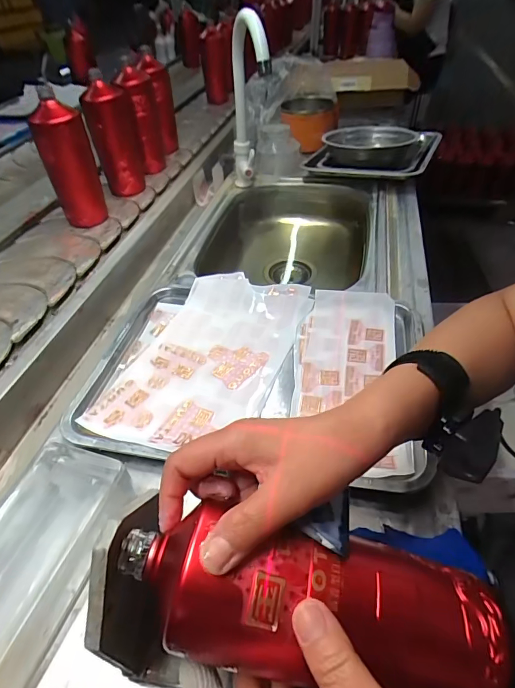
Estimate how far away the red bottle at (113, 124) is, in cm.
81.4
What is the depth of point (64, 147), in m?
0.686
